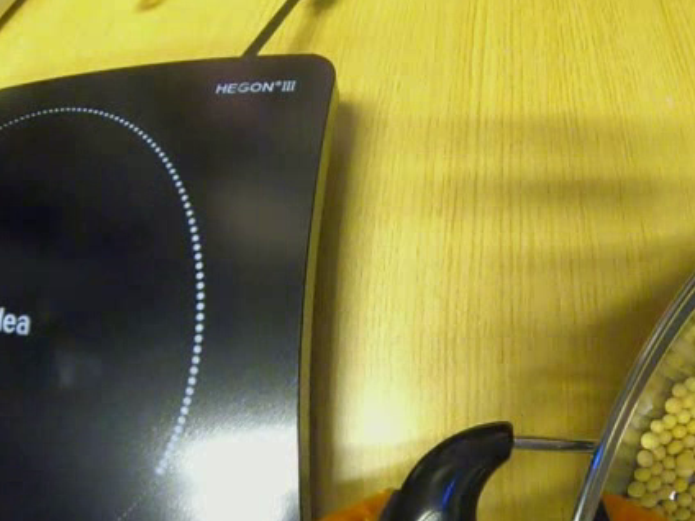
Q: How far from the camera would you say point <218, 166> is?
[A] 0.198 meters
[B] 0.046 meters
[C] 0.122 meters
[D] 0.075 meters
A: A
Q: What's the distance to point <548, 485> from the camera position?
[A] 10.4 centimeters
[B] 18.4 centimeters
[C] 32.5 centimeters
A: B
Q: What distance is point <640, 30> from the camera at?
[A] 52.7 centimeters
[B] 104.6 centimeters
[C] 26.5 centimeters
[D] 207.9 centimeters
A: C
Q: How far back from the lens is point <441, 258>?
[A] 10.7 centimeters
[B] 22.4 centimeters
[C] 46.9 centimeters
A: B
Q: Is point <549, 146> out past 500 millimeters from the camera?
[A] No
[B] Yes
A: A
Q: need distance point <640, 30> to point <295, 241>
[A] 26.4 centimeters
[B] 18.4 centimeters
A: A
